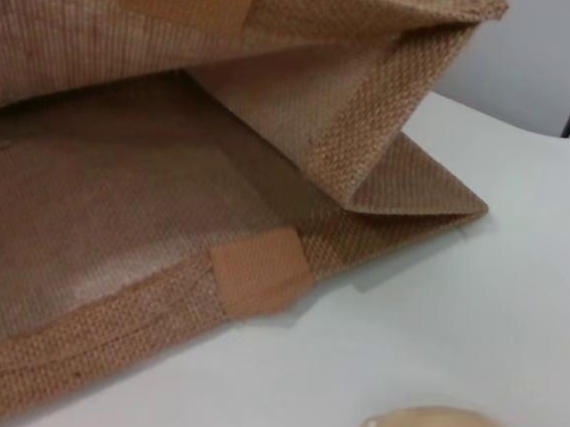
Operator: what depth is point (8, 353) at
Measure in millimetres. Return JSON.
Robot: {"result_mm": 217}
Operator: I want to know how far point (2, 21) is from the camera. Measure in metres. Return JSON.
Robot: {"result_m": 0.215}
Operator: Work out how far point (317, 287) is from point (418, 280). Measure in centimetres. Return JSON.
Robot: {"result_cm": 4.2}
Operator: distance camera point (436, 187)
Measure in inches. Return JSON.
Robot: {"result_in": 10.3}
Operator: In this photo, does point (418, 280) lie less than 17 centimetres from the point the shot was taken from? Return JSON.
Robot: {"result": false}
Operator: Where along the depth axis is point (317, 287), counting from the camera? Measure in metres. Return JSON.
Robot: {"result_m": 0.243}
